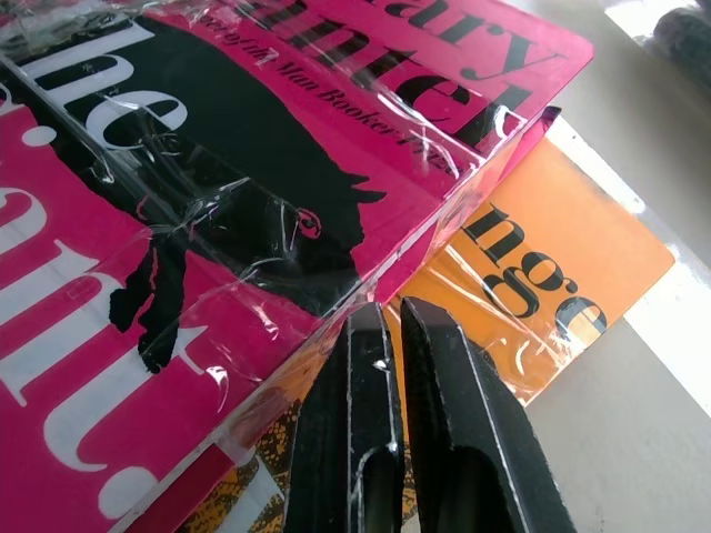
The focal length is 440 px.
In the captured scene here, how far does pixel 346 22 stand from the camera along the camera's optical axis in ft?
0.475

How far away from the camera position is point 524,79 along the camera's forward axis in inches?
5.23

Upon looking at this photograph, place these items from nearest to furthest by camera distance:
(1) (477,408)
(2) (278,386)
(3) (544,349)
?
(1) (477,408), (2) (278,386), (3) (544,349)

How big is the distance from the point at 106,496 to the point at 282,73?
11.4cm

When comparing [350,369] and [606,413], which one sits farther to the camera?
[606,413]

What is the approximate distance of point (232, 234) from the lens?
0.101 meters

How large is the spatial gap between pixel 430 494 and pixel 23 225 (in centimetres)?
10.2

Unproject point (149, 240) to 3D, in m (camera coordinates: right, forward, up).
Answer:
(-0.045, 0.098, 0.006)

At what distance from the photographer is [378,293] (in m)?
0.114

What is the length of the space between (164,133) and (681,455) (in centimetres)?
17.8

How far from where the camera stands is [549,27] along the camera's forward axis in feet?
0.489

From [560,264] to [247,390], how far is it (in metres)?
0.108

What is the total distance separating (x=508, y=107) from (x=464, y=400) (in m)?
0.096

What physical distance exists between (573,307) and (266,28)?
0.433ft

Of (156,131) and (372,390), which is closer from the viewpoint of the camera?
(372,390)

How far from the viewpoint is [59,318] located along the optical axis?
0.293 feet

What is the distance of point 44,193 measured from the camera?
0.102 meters

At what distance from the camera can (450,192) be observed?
0.367ft

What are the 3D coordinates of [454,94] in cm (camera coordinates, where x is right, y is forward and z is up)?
(3.1, 12.9, 5.1)

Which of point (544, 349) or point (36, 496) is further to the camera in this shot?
point (544, 349)

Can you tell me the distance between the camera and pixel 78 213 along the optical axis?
0.329ft

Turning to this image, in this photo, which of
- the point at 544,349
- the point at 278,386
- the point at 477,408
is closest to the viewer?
the point at 477,408

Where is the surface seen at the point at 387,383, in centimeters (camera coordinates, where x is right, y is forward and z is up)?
(0.5, 6.6, -1.8)
